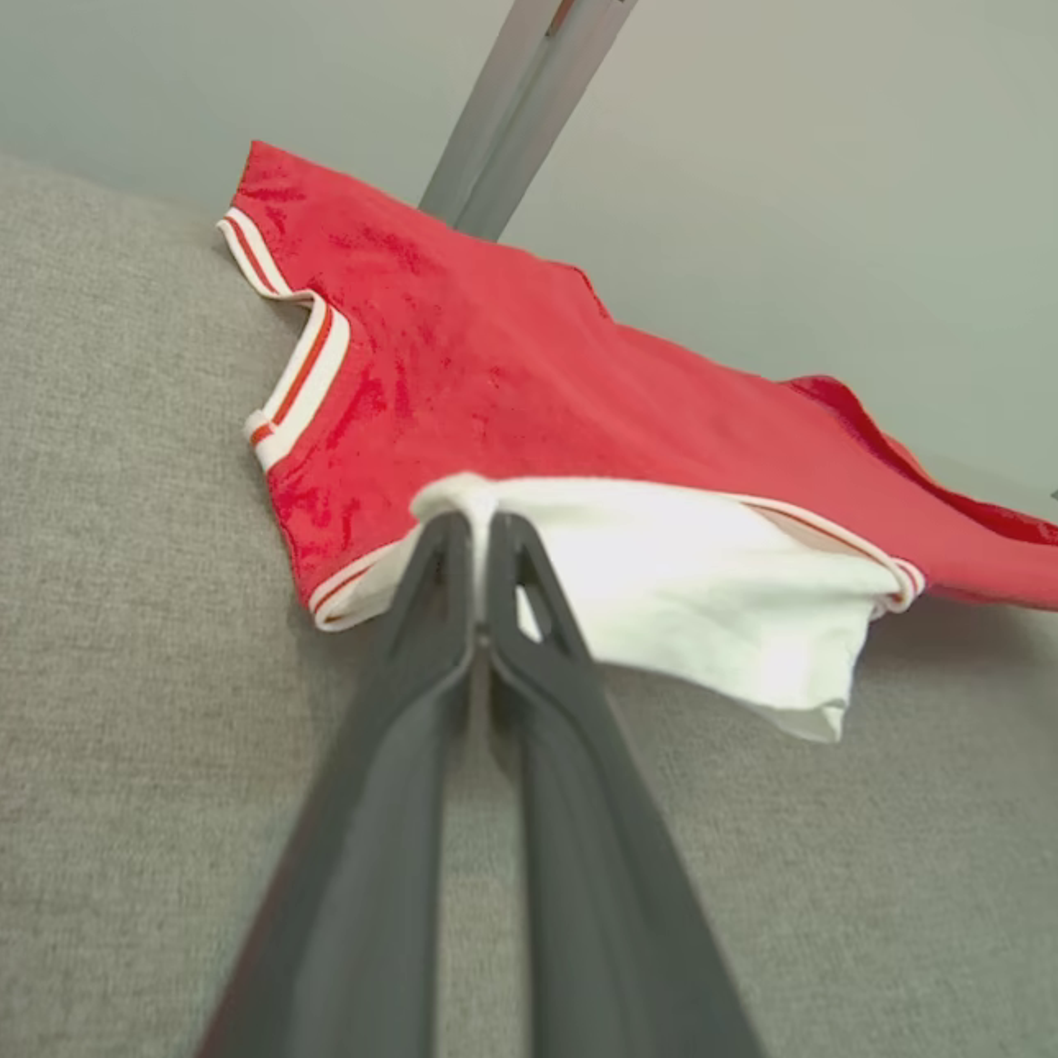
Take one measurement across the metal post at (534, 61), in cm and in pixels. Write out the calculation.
Actual size: about 7.8 cm
Endpoints: (496, 39), (585, 91)
Apparent size = sqrt((585 - 496)^2 + (91 - 39)^2) = 103 px
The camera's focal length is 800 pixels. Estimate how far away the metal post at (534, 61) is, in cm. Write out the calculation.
Distance from the camera = focal length * actual size / apparent size = 800 * 7.8 / 103 = 60.6 cm
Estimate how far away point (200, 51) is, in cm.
53.9
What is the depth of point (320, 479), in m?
0.242
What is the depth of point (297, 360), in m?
0.270
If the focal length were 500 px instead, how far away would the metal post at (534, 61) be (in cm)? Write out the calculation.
Distance from the camera = focal length * actual size / apparent size = 500 * 7.8 / 103 = 37.9 cm
